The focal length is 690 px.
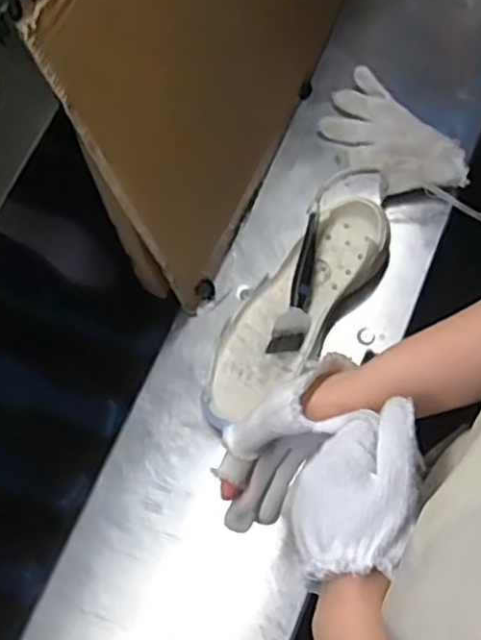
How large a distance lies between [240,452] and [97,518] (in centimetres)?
25.4

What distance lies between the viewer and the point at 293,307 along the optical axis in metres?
0.708

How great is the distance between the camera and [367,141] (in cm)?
82.1

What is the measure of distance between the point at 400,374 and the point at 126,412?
39.4cm

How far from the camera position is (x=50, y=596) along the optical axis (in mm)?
659

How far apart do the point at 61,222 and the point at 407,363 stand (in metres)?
0.511

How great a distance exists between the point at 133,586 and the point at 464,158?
57.2 cm

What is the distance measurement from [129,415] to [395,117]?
1.503 ft

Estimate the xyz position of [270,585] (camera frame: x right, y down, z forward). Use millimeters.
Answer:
(30, 255, 632)

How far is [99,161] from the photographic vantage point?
0.521 metres

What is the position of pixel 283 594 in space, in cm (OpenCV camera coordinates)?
(4.2, 26.3, 62.8)

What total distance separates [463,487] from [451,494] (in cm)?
1.3

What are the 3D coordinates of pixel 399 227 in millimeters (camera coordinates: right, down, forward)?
(189, -104, 805)

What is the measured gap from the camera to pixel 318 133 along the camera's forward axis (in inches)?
33.08

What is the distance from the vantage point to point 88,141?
502 millimetres

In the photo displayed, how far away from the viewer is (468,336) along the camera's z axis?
418 mm

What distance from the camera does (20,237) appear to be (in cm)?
83.4

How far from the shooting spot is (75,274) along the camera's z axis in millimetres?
837
